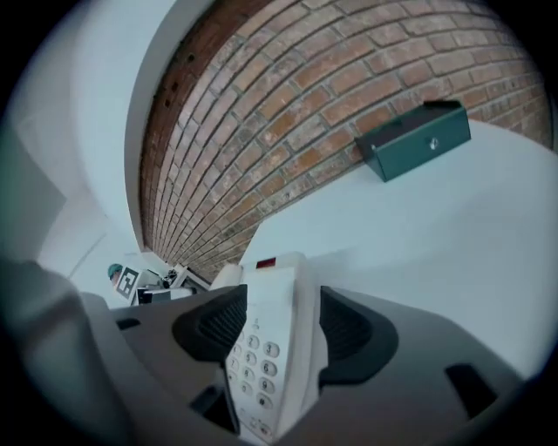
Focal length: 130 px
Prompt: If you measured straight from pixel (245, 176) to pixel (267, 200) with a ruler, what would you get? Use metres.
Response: 0.12 metres.

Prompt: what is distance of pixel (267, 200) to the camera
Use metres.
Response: 0.49 metres.

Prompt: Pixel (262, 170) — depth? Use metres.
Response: 0.42 metres.

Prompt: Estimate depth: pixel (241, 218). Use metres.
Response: 0.59 metres.

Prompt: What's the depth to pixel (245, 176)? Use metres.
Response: 0.45 metres.

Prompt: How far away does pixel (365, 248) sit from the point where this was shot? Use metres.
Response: 0.18 metres.

